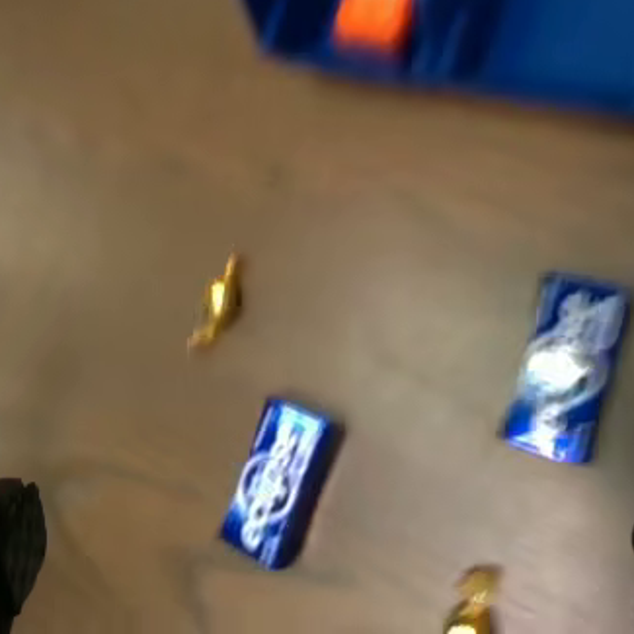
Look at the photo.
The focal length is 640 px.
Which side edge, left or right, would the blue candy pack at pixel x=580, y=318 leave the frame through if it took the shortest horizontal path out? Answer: right
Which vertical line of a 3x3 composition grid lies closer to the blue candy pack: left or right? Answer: right
